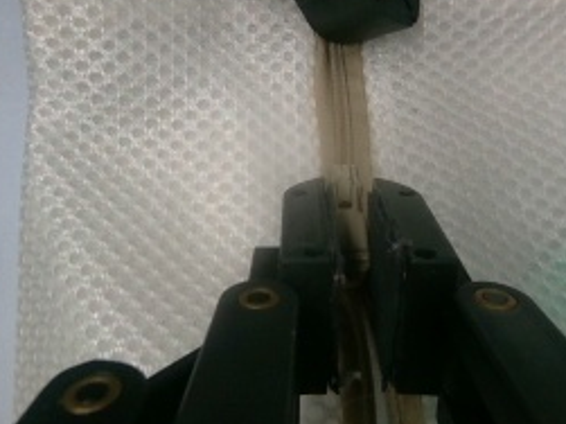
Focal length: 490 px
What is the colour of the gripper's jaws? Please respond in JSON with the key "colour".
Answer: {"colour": "black"}
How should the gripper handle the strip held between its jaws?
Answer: It should hold the strip gently but securely and keep it straight so that it does not twist or slip.
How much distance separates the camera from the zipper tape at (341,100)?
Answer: approx. 11.8 centimeters
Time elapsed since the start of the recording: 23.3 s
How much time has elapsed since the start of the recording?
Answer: The time elapsed since the start of the recording is 23.3 seconds.
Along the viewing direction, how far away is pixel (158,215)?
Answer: approx. 11.9 centimeters
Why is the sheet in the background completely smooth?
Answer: The sheet is not smooth, as it is covered in a pattern of small raised bubbles.
